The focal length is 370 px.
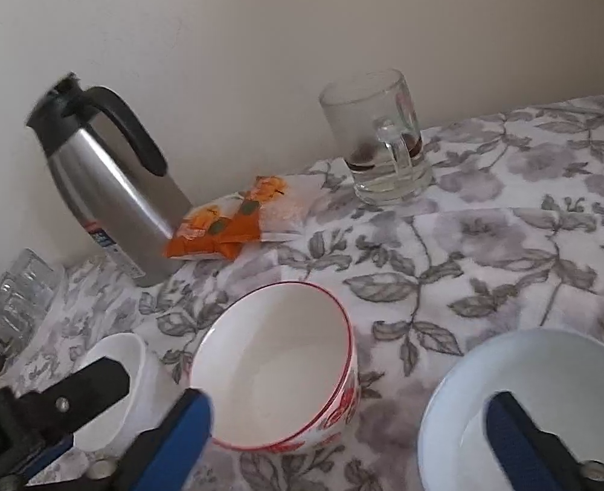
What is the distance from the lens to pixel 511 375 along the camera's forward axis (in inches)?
6.34

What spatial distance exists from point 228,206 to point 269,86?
6.52 inches

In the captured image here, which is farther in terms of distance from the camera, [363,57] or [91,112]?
[363,57]

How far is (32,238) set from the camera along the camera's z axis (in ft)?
2.087

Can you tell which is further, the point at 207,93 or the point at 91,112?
the point at 207,93

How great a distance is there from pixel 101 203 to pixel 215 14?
0.259 metres

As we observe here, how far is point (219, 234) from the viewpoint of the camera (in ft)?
1.282

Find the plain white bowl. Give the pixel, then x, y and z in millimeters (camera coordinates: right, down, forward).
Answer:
[591, 406], at (143, 77, 130)

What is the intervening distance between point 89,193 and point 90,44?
0.231 m

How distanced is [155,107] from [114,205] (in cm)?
16.6

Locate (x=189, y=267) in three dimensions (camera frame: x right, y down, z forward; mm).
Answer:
(-137, 24, 437)

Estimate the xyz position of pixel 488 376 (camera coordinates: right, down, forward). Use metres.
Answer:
(0.094, 0.066, 0.163)

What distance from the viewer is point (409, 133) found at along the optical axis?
311mm

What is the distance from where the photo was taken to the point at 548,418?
0.478ft

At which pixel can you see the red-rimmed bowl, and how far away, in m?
[278, 367], 0.274 m

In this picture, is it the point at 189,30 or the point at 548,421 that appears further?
the point at 189,30

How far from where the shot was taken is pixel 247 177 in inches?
20.98

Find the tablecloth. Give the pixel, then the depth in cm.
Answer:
(548, 248), 23.7 cm

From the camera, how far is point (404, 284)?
0.903ft

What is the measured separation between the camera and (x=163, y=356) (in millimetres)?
345
